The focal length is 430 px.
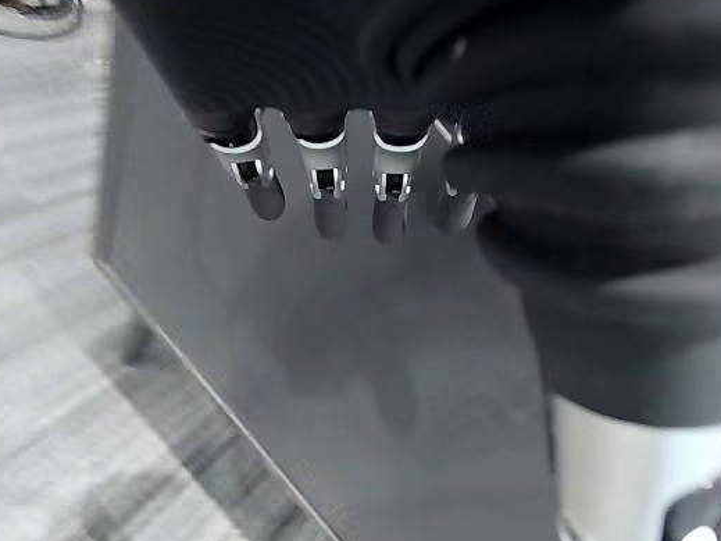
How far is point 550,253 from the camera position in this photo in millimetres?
62

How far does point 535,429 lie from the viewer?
11.15 inches

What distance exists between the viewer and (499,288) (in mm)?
248

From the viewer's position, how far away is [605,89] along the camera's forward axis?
0.169ft

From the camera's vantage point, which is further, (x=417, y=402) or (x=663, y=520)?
(x=417, y=402)

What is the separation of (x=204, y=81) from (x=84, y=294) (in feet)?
2.15

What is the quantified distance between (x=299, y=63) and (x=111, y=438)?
62.9cm

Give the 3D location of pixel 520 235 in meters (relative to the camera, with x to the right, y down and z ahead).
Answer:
(0.024, -0.005, 0.066)

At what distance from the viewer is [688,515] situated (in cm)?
7.1

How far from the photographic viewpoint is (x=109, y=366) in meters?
0.60

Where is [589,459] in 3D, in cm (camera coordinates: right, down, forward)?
(4.0, 3.3, 7.5)

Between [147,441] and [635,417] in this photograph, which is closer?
[635,417]

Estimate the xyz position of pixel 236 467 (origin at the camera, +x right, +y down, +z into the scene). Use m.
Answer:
(-0.179, 0.287, 0.630)

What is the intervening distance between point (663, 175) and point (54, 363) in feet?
2.25

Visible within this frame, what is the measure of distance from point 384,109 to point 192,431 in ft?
2.12

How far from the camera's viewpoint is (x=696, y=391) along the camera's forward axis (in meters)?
0.06

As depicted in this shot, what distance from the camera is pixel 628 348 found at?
60 mm

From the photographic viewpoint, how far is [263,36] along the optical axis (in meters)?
0.07

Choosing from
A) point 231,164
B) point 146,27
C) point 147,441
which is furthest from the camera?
point 147,441

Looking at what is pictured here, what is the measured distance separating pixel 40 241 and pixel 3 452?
286 mm

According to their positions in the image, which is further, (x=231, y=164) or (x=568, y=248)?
(x=231, y=164)

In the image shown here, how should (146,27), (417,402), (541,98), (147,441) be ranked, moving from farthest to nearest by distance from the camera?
(147,441), (417,402), (146,27), (541,98)

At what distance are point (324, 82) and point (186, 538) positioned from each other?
648mm
